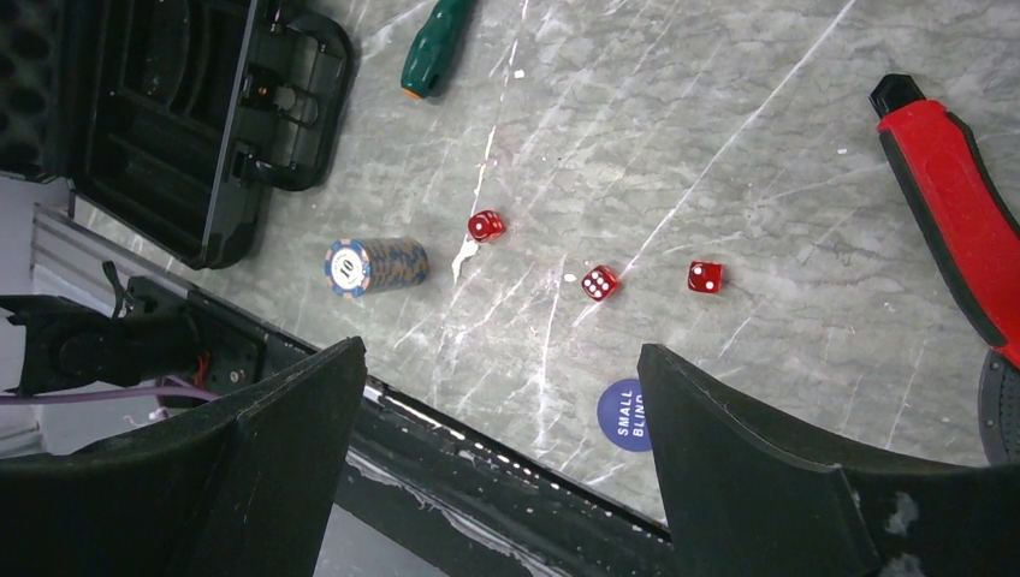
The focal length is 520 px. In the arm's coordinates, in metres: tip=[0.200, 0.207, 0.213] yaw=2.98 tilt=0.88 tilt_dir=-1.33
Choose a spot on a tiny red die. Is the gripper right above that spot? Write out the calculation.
Tiny red die: pixel (486, 227)
Going straight down, the gripper lands at: (651, 292)
Gap right in the picture ≈ -0.108 m
Gap up in the picture ≈ 0.041 m
Picture right, in the arm's axes = (cos(yaw), sin(yaw)) = (cos(2.98), sin(2.98)) = (-0.987, 0.161)
Picture up, in the arm's axes = (-sin(yaw), cos(yaw)) = (-0.161, -0.987)
Move = gap right × picture right + gap up × picture up = -0.108 × (-0.987, 0.161) + 0.041 × (-0.161, -0.987) = (0.100, -0.058) m
Goal = tip + move = (0.200, 0.207) + (0.100, -0.058) = (0.300, 0.149) m
Distance to move = √(0.100² + (-0.058)²) = 0.116 m
Lined up (within 0.02 m)? 0.116 ≥ 0.02, so no
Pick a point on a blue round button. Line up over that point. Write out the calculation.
Blue round button: pixel (621, 403)
Going straight down, the gripper lands at: (651, 292)
Gap right in the picture ≈ -0.017 m
Gap up in the picture ≈ -0.074 m
Picture right, in the arm's axes = (cos(yaw), sin(yaw)) = (cos(2.98), sin(2.98)) = (-0.987, 0.161)
Picture up, in the arm's axes = (-sin(yaw), cos(yaw)) = (-0.161, -0.987)
Move = gap right × picture right + gap up × picture up = -0.017 × (-0.987, 0.161) + (-0.074) × (-0.161, -0.987) = (0.029, 0.070) m
Goal = tip + move = (0.200, 0.207) + (0.029, 0.070) = (0.229, 0.277) m
Distance to move = √(0.029² + 0.070²) = 0.076 m
Lined up before moving (within 0.02 m)? 0.076 ≥ 0.02, so no
